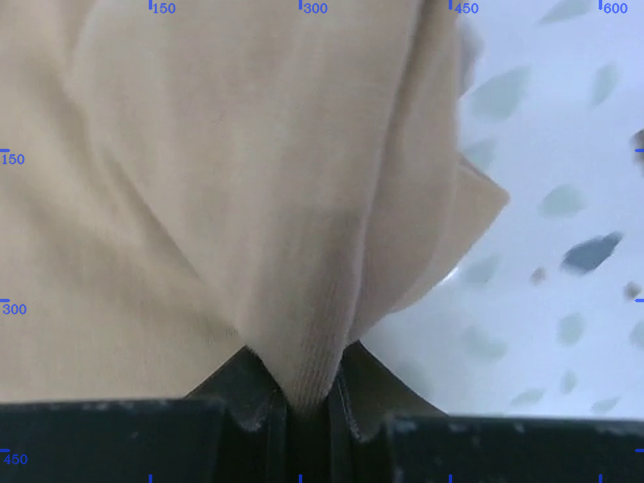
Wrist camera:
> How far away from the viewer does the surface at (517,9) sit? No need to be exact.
15 cm
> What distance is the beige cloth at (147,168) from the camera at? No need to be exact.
14 cm
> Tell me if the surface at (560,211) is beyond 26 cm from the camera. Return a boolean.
false
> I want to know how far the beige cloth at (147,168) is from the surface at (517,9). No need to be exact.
12 cm
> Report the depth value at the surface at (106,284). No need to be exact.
15 cm
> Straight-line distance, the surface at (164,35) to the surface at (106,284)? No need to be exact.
7 cm
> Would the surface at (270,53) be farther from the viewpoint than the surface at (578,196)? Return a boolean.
false
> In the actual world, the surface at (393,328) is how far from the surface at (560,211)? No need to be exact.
7 cm
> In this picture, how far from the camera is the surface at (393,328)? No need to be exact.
18 cm
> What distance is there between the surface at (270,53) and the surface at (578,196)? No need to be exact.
11 cm
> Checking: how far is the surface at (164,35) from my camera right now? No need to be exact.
14 cm
